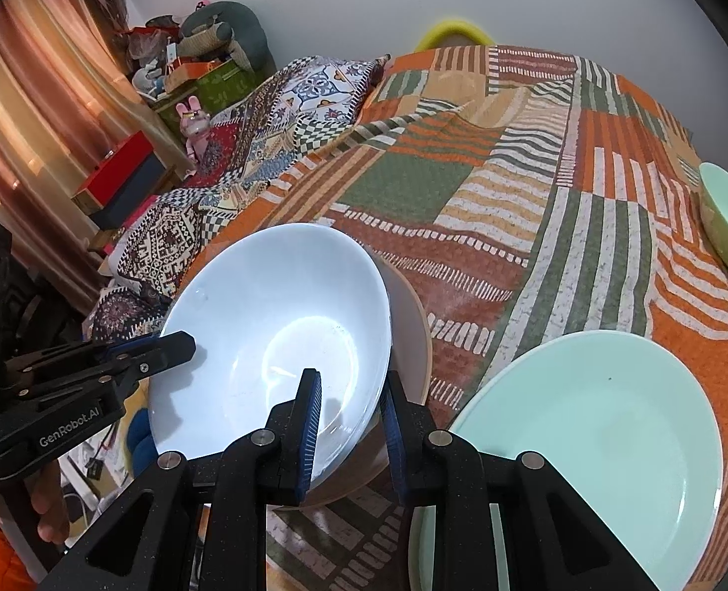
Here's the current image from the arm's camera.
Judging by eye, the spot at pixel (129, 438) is 20 cm from the camera.
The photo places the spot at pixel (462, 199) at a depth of 26 cm.
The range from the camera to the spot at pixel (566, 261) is 18 cm.
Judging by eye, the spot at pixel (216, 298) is 17 cm from the camera.
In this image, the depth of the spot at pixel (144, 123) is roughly 105 cm.
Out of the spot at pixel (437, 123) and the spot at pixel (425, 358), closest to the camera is the spot at pixel (425, 358).
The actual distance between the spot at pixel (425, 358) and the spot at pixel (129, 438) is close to 27 cm.
